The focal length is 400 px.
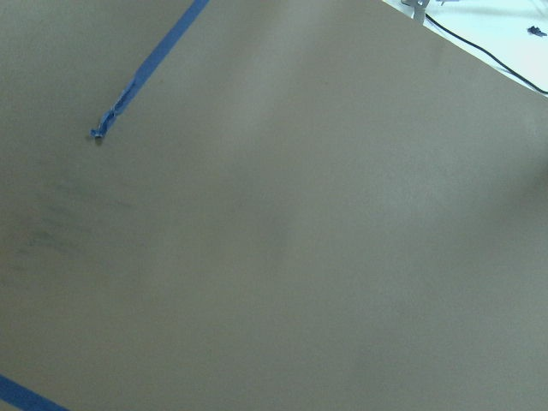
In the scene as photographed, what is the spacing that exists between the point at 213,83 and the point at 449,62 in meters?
0.26

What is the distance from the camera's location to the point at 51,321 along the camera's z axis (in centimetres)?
24.1

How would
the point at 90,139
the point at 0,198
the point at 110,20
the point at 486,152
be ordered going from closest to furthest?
the point at 0,198 < the point at 90,139 < the point at 110,20 < the point at 486,152

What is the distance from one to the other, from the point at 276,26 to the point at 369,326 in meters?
0.28

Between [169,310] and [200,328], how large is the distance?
0.95 inches

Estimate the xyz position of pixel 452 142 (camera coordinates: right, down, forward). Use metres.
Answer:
(0.174, -0.064, 0.390)

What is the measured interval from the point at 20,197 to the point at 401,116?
323mm

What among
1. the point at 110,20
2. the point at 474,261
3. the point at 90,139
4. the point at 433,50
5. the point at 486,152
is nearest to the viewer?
the point at 90,139

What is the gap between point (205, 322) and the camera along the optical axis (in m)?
0.27

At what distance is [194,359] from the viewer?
10.11 inches

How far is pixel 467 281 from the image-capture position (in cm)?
33.9

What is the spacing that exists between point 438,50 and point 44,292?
43.1 centimetres

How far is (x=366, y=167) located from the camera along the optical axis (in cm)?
34.9

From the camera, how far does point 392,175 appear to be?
1.161ft

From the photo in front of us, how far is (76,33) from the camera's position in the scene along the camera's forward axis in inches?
12.34

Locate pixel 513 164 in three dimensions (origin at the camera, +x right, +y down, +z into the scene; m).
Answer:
(0.239, -0.043, 0.398)

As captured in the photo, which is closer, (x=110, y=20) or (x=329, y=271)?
(x=329, y=271)

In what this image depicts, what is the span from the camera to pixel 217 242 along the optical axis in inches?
11.25

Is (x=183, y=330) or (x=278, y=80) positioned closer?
(x=183, y=330)

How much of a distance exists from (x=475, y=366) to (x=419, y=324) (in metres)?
0.06

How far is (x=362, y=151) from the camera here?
354mm

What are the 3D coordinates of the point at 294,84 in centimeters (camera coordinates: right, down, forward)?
(1.9, -11.3, 36.5)

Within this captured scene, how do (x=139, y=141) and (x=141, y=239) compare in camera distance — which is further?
(x=139, y=141)
